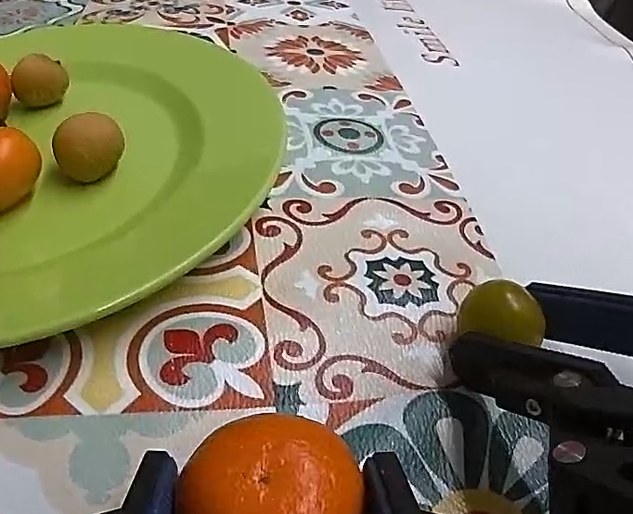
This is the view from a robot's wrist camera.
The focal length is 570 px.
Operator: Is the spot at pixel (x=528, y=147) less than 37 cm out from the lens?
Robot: Yes
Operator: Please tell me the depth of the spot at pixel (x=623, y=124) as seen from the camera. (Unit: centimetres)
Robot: About 33.0 cm.
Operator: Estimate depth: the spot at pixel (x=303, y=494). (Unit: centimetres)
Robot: It's roughly 10.0 cm from the lens.
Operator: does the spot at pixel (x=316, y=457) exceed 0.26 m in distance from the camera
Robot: No
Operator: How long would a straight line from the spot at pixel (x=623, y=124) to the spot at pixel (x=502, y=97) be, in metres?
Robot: Close to 0.092 m.
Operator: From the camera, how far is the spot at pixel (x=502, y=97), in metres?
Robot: 0.318 m from the camera.
